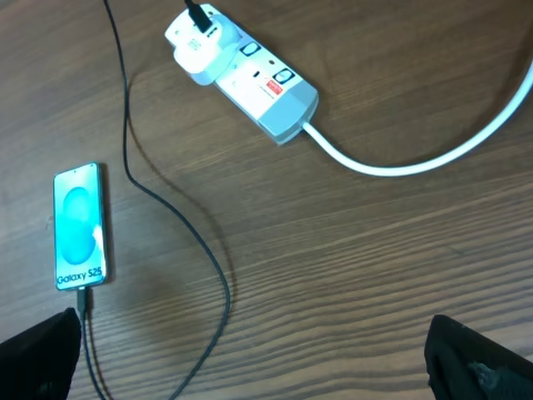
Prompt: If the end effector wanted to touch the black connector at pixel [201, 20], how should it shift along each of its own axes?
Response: The gripper should go 5.4 cm left, 8.5 cm up and 32.9 cm forward.

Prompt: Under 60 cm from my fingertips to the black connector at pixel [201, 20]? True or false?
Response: true

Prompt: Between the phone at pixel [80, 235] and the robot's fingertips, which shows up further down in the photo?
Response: The robot's fingertips are further down in the photo.

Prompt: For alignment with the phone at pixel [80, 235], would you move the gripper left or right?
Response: Left for the phone at pixel [80, 235].

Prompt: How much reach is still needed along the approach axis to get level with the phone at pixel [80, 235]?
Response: 28.9 cm or so.

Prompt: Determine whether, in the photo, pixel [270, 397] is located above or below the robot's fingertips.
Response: In the photo, pixel [270, 397] is below the robot's fingertips.

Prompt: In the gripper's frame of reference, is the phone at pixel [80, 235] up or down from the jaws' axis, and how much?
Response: The up/down offset of the phone at pixel [80, 235] from the tool axis, in gripper coordinates, is 14.0 cm down.

